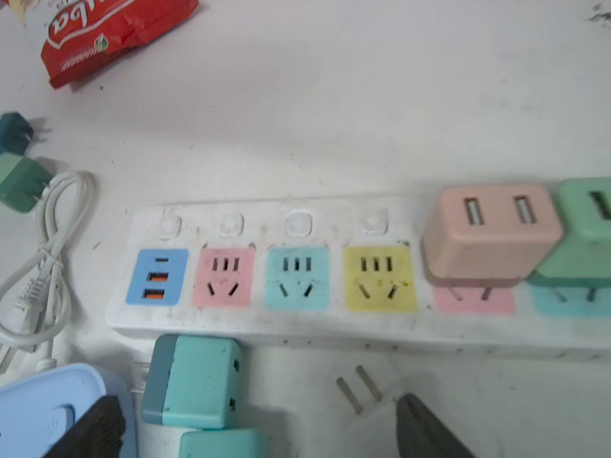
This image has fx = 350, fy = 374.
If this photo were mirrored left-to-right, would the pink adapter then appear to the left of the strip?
Yes

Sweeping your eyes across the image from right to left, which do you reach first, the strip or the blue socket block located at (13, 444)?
The strip

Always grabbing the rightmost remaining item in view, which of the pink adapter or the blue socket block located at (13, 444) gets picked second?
The blue socket block

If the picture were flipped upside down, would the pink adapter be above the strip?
No

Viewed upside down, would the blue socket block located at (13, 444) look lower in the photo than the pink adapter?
No

